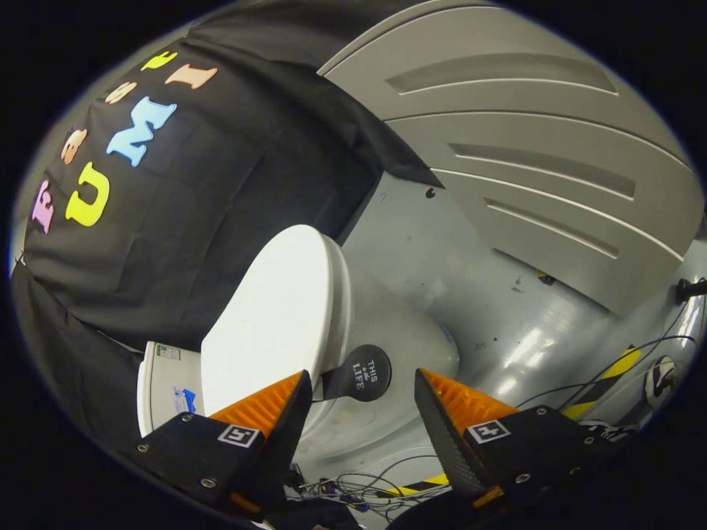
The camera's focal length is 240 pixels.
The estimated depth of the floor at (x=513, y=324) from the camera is 17.0 inches.
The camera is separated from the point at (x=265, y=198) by 37.4 inches.
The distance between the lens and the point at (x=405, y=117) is 9.1 inches.
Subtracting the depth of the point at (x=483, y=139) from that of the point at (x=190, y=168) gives 22.6 inches.
